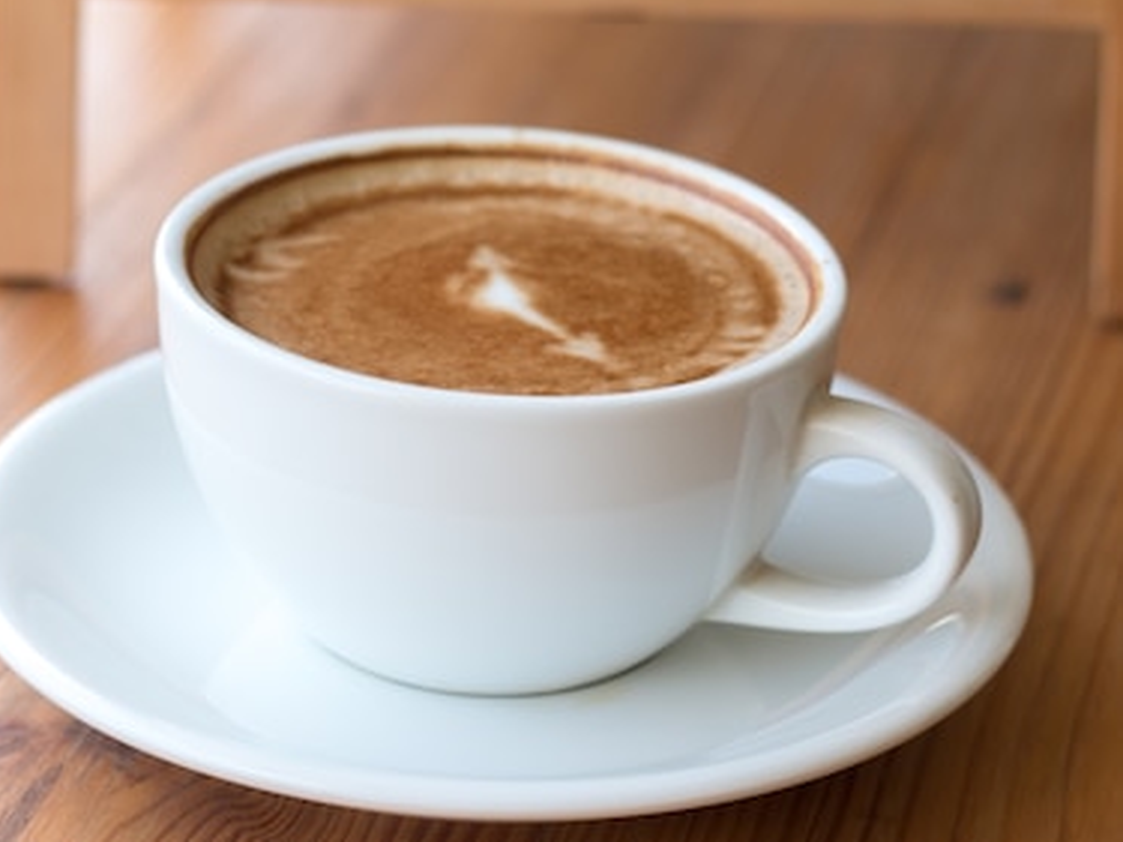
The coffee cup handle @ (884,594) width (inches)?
Approximately 1.1 inches
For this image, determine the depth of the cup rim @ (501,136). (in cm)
Approximately 63.2 centimeters
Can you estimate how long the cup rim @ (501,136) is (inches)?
Approximately 4.0 inches
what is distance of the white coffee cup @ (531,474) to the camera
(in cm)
Approximately 55.4 centimeters
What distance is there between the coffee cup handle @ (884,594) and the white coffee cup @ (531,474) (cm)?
Approximately 5.8 centimeters
